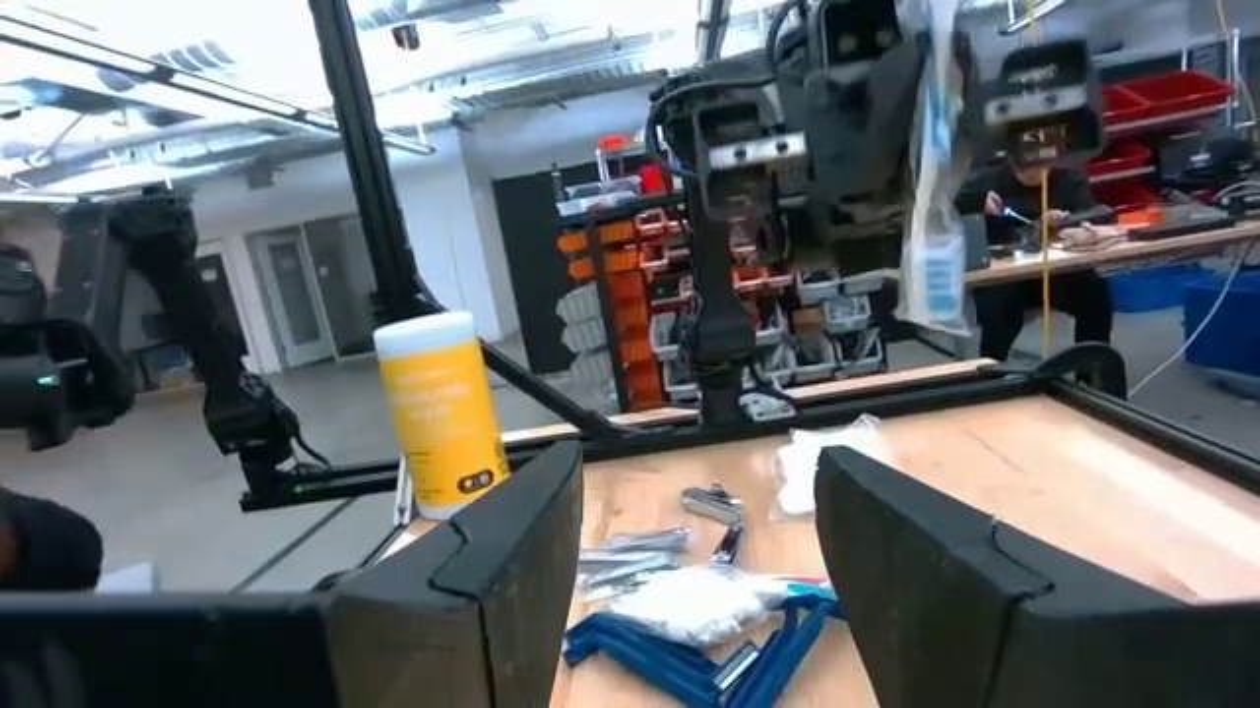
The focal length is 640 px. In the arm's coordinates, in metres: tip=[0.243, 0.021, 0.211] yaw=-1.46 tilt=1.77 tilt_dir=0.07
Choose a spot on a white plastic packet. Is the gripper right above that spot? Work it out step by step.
White plastic packet: at (697, 602)
Going straight down, the gripper lands: below the image
Offset right in the image ~ -0.002 m
Offset up in the image ~ 0.280 m
Image right, in the arm's axes = (cos(yaw), sin(yaw)) = (cos(-1.46), sin(-1.46)) = (0.111, -0.994)
Image up, in the arm's axes = (-sin(yaw), cos(yaw)) = (0.994, 0.111)
Move = offset right * image right + offset up * image up = -0.002 * (0.111, -0.994) + 0.280 * (0.994, 0.111) = (0.278, 0.033) m
Target = tip + move = (0.243, 0.021) + (0.278, 0.033) = (0.521, 0.054) m
Distance to move = sqrt(0.278**2 + 0.033**2) = 0.280 m
Lined up (within 0.02 m)? 0.280 >= 0.02, so no
